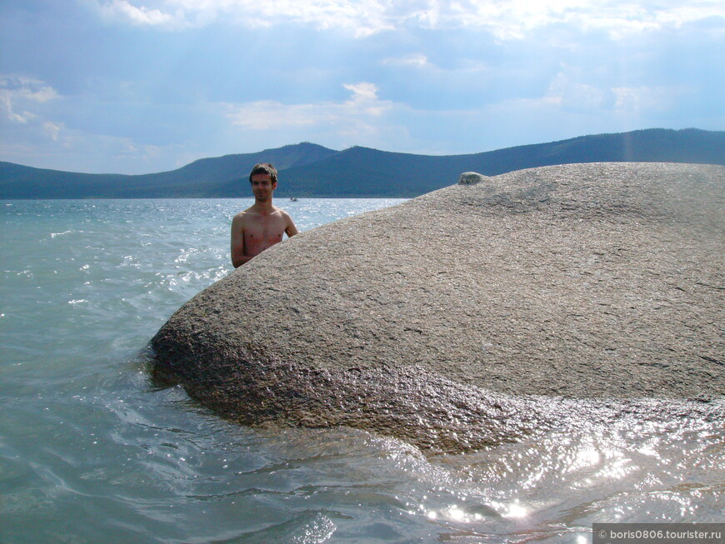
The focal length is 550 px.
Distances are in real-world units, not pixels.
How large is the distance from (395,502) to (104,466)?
122 cm

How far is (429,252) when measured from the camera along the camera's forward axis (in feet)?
10.8

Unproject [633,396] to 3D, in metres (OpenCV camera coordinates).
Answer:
(1.13, 0.52, 2.28)

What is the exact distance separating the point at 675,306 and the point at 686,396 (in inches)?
23.4

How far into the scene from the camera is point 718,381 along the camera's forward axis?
7.73ft

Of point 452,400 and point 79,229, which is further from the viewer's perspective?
point 79,229

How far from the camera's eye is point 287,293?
9.73 feet

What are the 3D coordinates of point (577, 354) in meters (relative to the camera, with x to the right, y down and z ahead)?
(0.96, 0.37, 2.45)

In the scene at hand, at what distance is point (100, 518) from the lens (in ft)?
6.15

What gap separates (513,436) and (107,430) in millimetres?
1821

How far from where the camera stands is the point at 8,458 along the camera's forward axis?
2.32 metres

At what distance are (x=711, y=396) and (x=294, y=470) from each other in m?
1.76

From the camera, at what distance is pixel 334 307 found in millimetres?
2801

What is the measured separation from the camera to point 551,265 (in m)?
3.14

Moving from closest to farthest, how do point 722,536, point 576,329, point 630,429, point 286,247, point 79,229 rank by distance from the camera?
1. point 722,536
2. point 630,429
3. point 576,329
4. point 286,247
5. point 79,229

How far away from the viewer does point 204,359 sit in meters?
2.81

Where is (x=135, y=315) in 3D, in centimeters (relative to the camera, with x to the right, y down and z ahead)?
(-223, 43, 536)

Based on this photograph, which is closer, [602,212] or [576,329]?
[576,329]

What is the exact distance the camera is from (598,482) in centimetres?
189

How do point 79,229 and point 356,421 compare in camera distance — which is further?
point 79,229

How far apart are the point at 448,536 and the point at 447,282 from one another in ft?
4.89

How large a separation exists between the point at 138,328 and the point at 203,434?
9.02ft

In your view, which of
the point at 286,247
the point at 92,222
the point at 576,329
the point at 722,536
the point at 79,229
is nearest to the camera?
the point at 722,536
